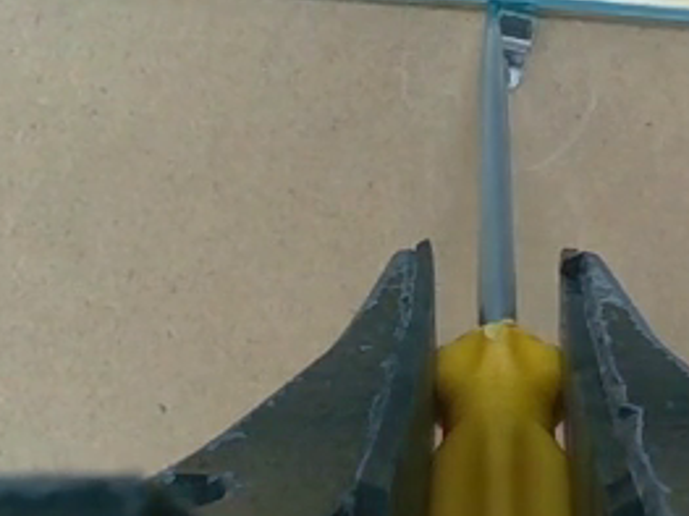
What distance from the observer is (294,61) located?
0.213 metres

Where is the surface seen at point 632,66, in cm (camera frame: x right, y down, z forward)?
(5.7, -3.8, 21.7)

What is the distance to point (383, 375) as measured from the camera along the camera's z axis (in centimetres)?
10.0

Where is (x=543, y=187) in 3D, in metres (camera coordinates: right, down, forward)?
(0.039, -0.014, 0.219)

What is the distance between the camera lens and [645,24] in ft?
0.705

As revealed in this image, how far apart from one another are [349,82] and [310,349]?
51mm

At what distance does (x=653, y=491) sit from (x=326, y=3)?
155 mm

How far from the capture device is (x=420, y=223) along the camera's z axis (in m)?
0.219

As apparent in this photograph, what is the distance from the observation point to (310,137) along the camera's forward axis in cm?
21.5

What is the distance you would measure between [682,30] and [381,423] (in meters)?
0.152

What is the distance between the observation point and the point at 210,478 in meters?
0.080

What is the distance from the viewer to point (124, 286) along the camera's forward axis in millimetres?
212

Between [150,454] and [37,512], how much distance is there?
0.600 feet

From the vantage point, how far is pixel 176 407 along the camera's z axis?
0.215 m

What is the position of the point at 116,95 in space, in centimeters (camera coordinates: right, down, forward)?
(-4.0, -3.0, 21.0)

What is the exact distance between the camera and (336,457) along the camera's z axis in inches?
3.32

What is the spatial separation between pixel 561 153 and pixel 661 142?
0.068 feet
